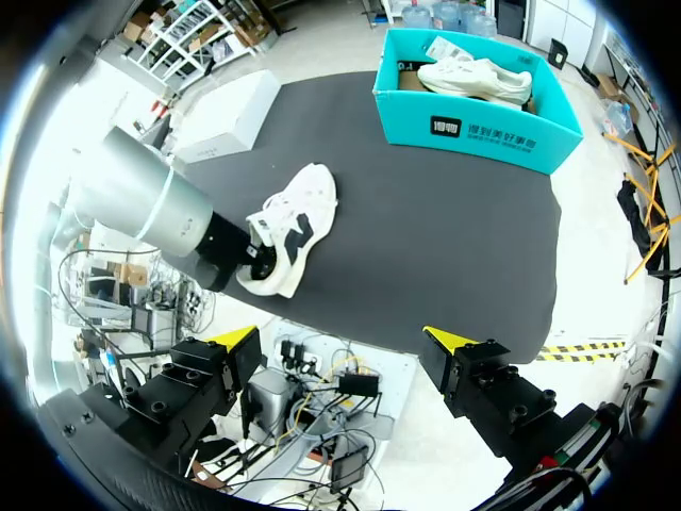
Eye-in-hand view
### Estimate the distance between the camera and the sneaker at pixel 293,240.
Roughly 40.5 centimetres.

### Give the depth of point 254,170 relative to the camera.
Roughly 56.1 centimetres.

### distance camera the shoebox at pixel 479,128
Roughly 30.2 centimetres.

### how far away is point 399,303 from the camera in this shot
Roughly 39.3 centimetres.

